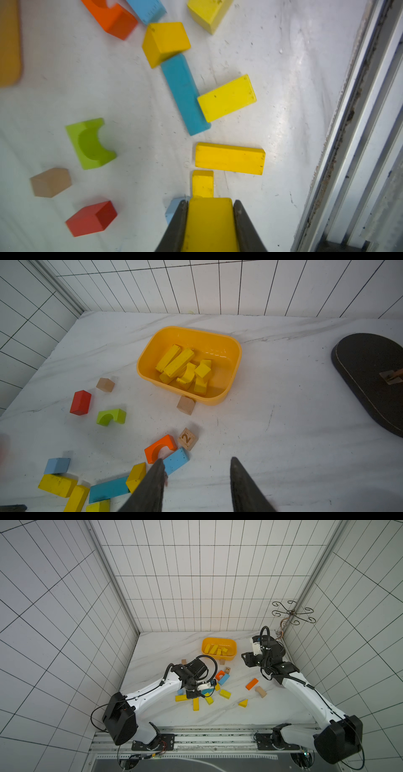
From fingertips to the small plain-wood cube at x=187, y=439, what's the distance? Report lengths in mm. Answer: 204
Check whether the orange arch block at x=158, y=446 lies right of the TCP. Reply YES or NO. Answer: NO
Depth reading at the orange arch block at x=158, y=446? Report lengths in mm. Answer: 306
